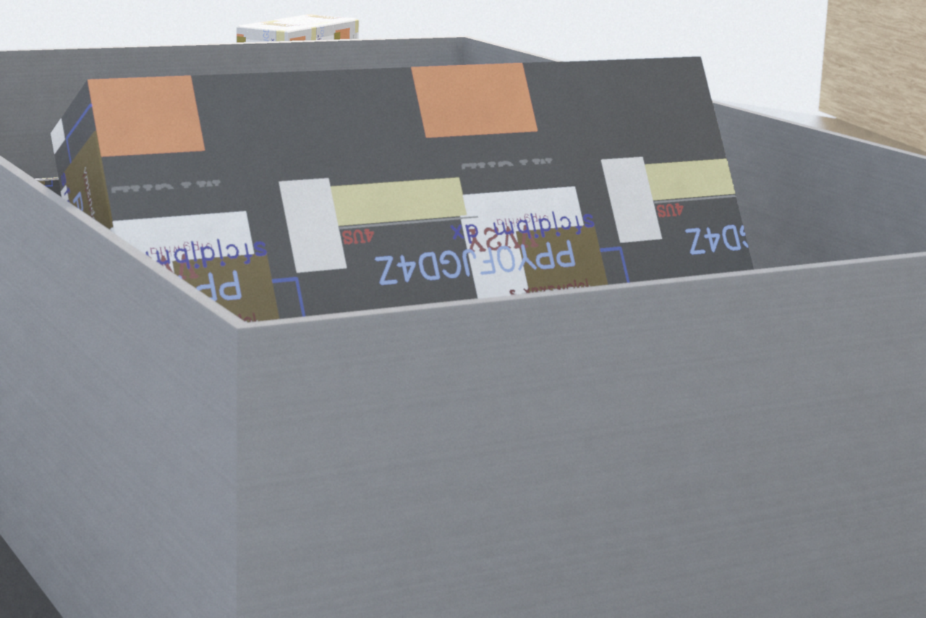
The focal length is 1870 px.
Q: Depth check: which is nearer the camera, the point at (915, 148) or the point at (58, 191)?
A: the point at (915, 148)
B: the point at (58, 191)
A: B
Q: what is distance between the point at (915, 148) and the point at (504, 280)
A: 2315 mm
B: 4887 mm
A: B
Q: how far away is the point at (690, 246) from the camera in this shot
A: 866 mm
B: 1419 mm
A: A
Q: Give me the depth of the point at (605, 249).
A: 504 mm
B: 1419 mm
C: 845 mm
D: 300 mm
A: C
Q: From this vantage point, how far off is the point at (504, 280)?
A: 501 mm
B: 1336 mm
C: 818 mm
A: C
